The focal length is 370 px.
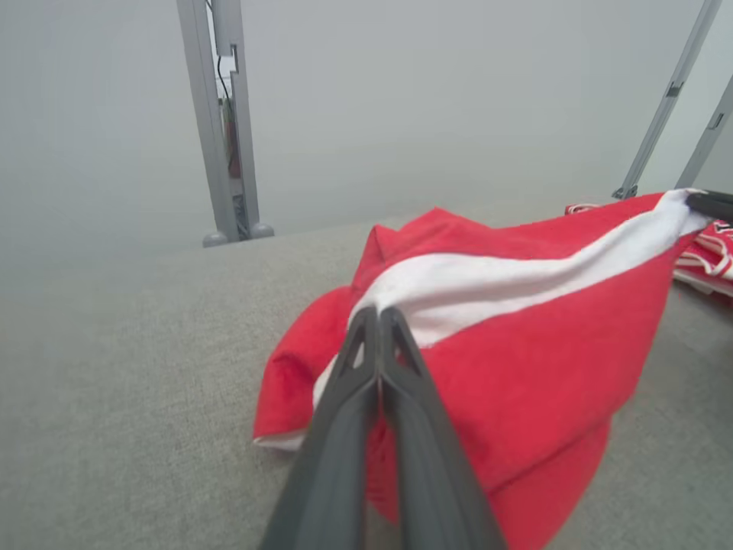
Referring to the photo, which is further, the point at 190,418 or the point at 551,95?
the point at 551,95

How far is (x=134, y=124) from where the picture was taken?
1.621 ft

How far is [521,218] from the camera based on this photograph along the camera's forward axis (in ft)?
1.428

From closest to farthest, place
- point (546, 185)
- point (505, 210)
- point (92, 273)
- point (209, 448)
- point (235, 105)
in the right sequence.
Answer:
point (209, 448) < point (92, 273) < point (505, 210) < point (235, 105) < point (546, 185)

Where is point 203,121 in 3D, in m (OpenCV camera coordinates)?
(-0.221, -0.209, 0.530)

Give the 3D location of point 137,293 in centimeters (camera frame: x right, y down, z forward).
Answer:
(-16.1, 1.4, 27.1)

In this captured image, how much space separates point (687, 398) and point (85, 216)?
2.203ft

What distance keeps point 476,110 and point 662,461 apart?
0.666 meters

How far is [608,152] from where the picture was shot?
0.916 m

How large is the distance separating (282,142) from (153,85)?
0.178 m

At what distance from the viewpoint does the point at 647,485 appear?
0.169 metres

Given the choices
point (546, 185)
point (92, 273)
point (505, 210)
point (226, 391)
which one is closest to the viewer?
point (226, 391)

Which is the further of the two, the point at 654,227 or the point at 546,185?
the point at 546,185

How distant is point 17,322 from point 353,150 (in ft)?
1.686

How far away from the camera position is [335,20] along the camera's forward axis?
53.6 centimetres

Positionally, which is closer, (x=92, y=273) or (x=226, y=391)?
(x=226, y=391)

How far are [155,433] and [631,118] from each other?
3.697 ft

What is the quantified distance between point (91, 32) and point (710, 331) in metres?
0.678

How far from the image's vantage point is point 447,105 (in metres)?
0.673

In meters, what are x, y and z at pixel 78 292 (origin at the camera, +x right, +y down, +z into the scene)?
(-0.204, 0.013, 0.271)

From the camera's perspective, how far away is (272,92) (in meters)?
0.552

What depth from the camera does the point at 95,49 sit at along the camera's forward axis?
44.0 cm

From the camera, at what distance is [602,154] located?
0.913 m
